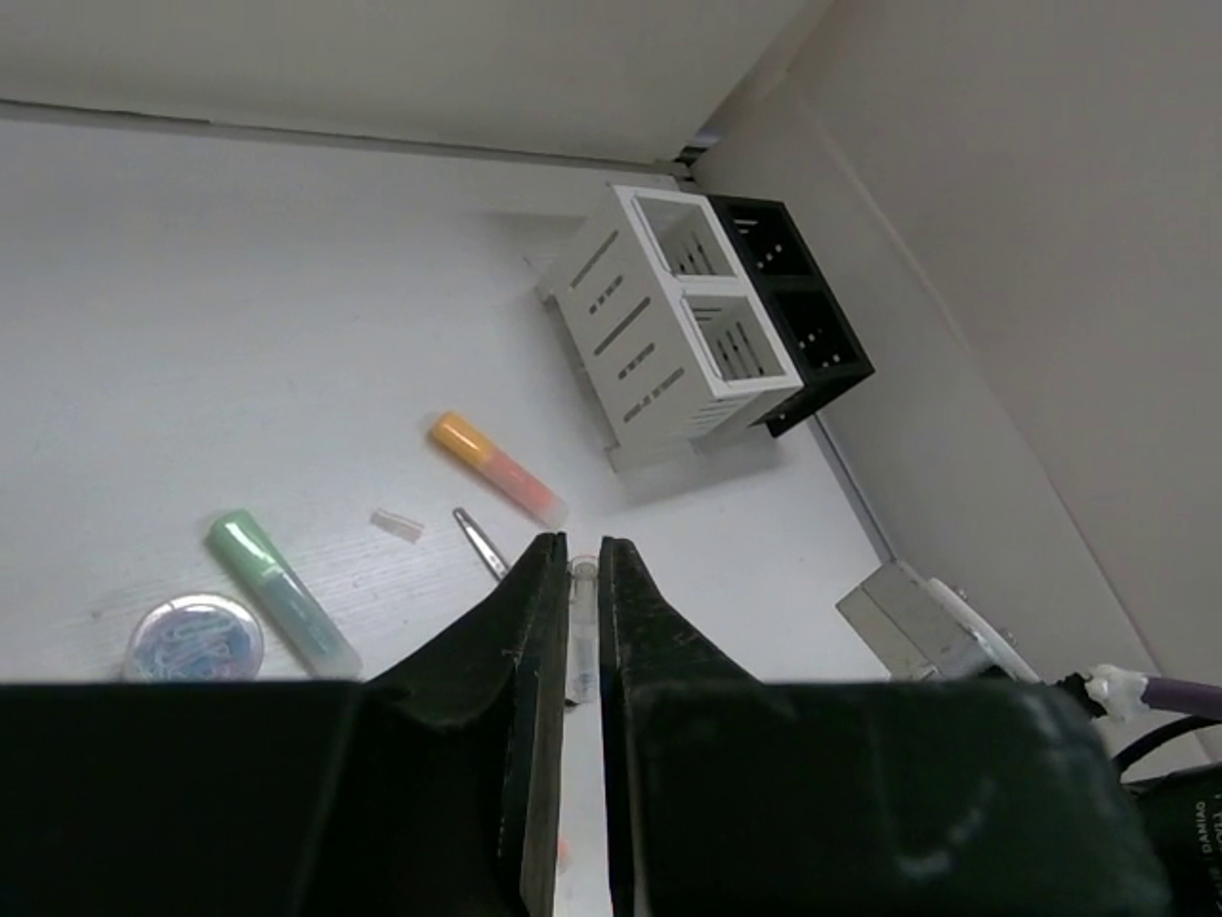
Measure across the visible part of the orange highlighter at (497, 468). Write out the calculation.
Physical span ≈ 11.8 cm
Opposite edges: (439, 420), (563, 523)
Span in the image = √((563 − 439)² + (523 − 420)²) = 161 px
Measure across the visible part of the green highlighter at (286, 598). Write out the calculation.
Physical span ≈ 2.4 cm
Opposite edges: (268, 614), (303, 585)
Span in the image = √((303 − 268)² + (614 − 585)²) = 45 px
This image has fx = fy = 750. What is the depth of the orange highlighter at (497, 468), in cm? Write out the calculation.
Depth = focal length × physical span ÷ span in the image = 750 × 11.8 ÷ 161 = 55.0 cm
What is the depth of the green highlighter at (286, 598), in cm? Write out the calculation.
Depth = focal length × physical span ÷ span in the image = 750 × 2.4 ÷ 45 = 40.0 cm
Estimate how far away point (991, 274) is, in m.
0.721
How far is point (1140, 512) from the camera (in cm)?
66.5
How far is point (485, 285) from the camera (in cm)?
63.4
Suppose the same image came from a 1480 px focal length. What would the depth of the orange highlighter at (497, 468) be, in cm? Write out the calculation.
Depth = focal length × physical span ÷ span in the image = 1480 × 11.8 ÷ 161 = 108.5 cm
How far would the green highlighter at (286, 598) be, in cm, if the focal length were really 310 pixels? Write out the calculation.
Depth = focal length × physical span ÷ span in the image = 310 × 2.4 ÷ 45 = 16.5 cm
